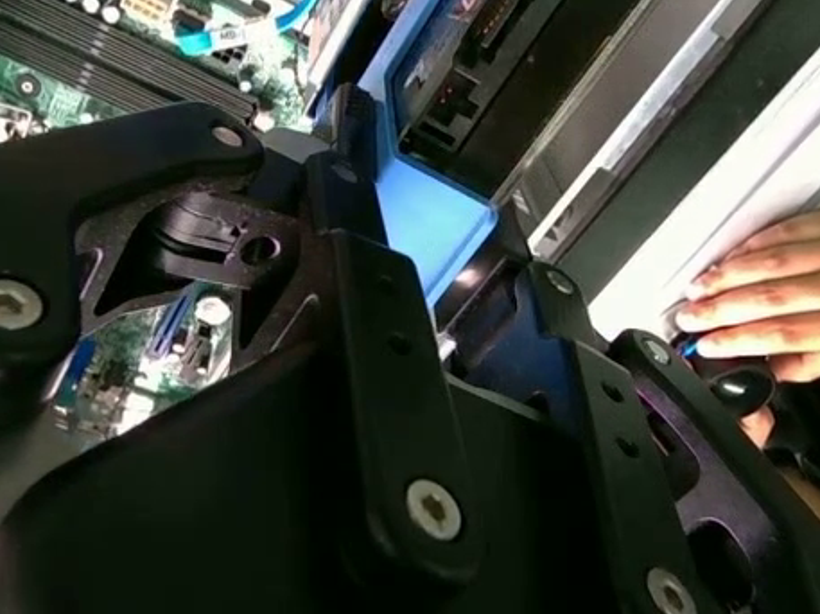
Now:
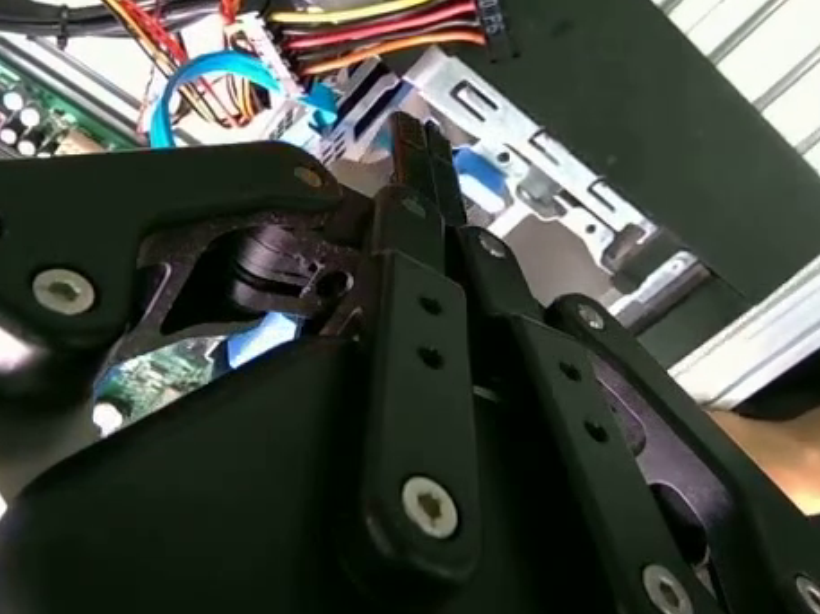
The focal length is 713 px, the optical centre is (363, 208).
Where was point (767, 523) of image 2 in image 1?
on the gripper
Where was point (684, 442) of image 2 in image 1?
on the gripper
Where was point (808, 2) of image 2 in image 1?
out of view
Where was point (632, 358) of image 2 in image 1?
on the gripper
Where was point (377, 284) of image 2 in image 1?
on the gripper
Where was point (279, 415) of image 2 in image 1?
on the gripper
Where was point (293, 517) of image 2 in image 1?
on the gripper
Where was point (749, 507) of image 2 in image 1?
on the gripper
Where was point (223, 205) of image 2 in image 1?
on the gripper
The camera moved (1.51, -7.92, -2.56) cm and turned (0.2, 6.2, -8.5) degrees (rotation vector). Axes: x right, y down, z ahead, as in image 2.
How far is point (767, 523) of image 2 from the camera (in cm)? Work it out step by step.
Match in image 1: it moves with the camera, so can't triangulate
Estimated depth ≈ 9.0 cm
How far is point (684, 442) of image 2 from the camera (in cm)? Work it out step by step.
Match in image 1: it moves with the camera, so can't triangulate
Estimated depth ≈ 10.2 cm
